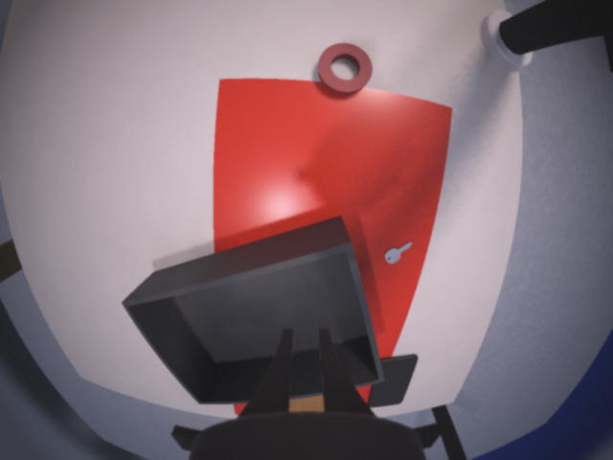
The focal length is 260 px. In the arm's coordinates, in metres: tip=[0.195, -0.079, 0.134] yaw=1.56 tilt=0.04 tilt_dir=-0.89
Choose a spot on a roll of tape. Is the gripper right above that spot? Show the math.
Roll of tape: at (348, 55)
Where the gripper would land: (309, 234)
Error right in the image ≈ 0.044 m
Error up in the image ≈ 0.212 m
Image right, in the arm's axes = (cos(yaw), sin(yaw)) = (cos(1.56), sin(1.56)) = (0.011, 1.000)
Image up, in the arm's axes = (-sin(yaw), cos(yaw)) = (-1.000, 0.011)
Move = error right × image right + error up × image up = 0.044 × (0.011, 1.000) + 0.212 × (-1.000, 0.011) = (-0.212, 0.046) m
New position = tip + move = (0.195, -0.079) + (-0.212, 0.046) = (-0.017, -0.033) m
Distance to move = √((-0.212)² + 0.046²) = 0.217 m
Lined up (within 0.02 m)? 0.217 ≥ 0.02, so no
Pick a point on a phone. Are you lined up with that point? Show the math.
Phone: at (395, 380)
Where the gripper would land: (309, 234)
Error right in the image ≈ 0.158 m
Error up in the image ≈ -0.289 m
Image right, in the arm's axes = (cos(yaw), sin(yaw)) = (cos(1.56), sin(1.56)) = (0.011, 1.000)
Image up, in the arm's axes = (-sin(yaw), cos(yaw)) = (-1.000, 0.011)
Move = error right × image right + error up × image up = 0.158 × (0.011, 1.000) + (-0.289) × (-1.000, 0.011) = (0.291, 0.155) m
New position = tip + move = (0.195, -0.079) + (0.291, 0.155) = (0.486, 0.076) m
Distance to move = √(0.291² + 0.155²) = 0.330 m
Lined up (within 0.02 m)? 0.330 ≥ 0.02, so no
